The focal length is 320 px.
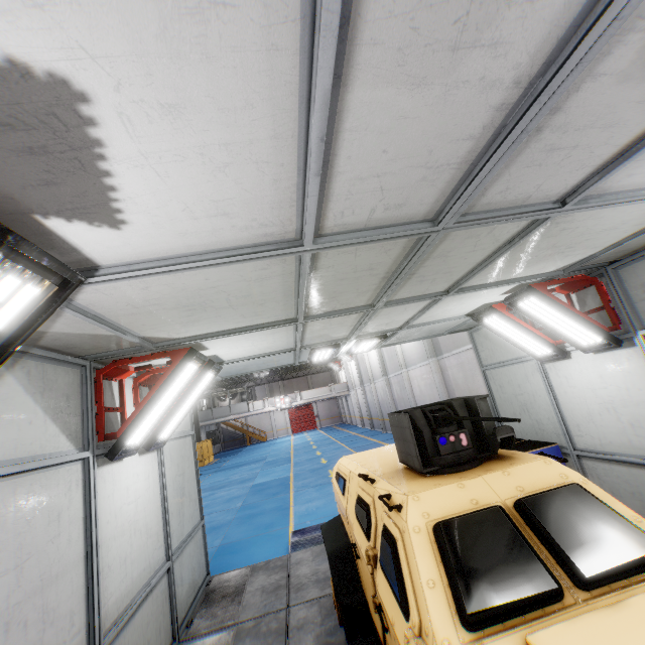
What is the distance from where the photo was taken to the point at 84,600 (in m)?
3.18

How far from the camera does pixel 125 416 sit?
448 centimetres

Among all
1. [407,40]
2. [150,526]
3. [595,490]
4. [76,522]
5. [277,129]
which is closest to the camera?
[407,40]

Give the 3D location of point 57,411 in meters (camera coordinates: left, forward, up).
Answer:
(2.70, 3.30, -0.91)

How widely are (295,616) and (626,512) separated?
473cm

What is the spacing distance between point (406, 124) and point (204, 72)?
2.94 feet

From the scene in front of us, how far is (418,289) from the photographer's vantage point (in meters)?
4.17

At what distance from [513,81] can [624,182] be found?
1.91 m

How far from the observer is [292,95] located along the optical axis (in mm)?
1244

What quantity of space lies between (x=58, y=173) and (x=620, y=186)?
3729 millimetres

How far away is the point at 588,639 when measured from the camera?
153 cm

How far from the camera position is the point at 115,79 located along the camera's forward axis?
1.06 meters

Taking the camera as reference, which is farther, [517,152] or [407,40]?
[517,152]

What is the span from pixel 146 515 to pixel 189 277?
4137mm

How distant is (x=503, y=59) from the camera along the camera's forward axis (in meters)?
1.29

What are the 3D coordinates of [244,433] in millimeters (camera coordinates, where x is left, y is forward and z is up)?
(11375, 46969, -16219)

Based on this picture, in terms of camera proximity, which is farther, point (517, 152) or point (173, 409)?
point (173, 409)

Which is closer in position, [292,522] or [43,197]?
[43,197]

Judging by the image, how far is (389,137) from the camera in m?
1.56

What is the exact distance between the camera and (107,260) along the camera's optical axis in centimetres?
204

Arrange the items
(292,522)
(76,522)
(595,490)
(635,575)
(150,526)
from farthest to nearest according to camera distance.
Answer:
(292,522), (150,526), (76,522), (595,490), (635,575)

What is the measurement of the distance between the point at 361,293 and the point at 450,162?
6.81ft

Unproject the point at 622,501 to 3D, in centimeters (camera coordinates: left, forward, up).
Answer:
(-501, 539, -299)
